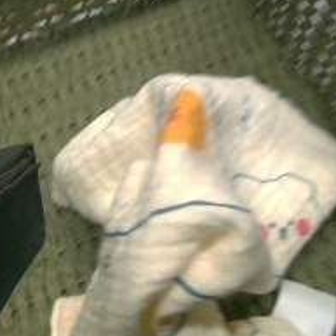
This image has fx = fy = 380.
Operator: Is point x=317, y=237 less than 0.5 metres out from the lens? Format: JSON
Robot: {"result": true}
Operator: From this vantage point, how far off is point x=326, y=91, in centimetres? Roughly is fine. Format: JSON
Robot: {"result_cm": 22}
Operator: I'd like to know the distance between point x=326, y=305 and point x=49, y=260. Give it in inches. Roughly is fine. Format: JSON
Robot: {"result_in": 6}
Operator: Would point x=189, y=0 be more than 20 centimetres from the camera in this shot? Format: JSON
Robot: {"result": true}
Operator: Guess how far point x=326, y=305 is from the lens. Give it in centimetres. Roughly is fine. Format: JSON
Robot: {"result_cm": 16}
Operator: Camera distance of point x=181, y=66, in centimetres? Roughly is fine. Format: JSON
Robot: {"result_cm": 26}
